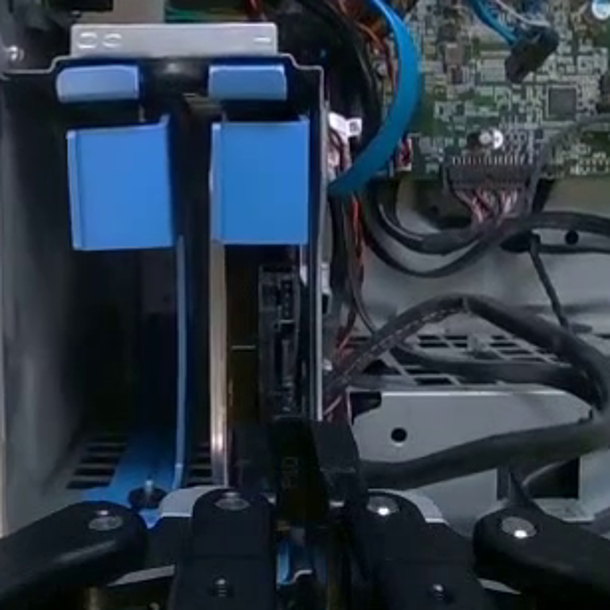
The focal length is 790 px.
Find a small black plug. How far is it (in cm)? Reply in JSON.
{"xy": [533, 48], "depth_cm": 29.6}
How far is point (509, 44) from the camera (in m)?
0.299
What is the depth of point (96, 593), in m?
0.101
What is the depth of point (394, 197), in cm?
31.0
